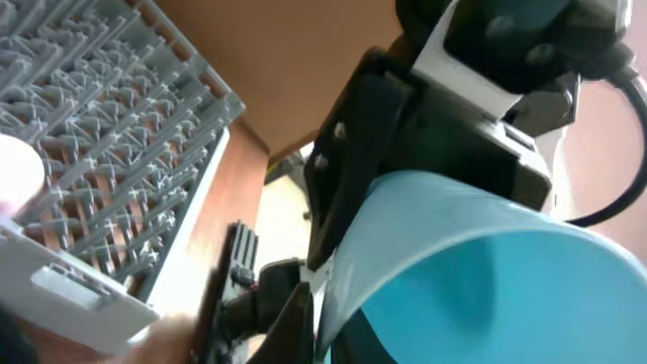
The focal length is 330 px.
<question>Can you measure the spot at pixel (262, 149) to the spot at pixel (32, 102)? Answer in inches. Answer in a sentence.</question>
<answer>The actual distance between the spot at pixel (262, 149) and the spot at pixel (32, 102) is close to 20.7 in.</answer>
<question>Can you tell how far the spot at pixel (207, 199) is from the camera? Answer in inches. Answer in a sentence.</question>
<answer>The z-distance from the camera to the spot at pixel (207, 199) is 24.0 in.</answer>
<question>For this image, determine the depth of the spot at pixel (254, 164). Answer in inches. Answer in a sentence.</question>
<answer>The spot at pixel (254, 164) appears at a camera distance of 32.0 in.</answer>
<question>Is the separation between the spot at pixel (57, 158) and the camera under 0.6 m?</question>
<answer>Yes.</answer>
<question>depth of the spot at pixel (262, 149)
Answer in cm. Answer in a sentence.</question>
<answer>From the viewpoint of this photo, the spot at pixel (262, 149) is 88.7 cm away.</answer>
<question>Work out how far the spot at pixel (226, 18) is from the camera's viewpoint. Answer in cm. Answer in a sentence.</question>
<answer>From the lens, the spot at pixel (226, 18) is about 70.4 cm away.</answer>
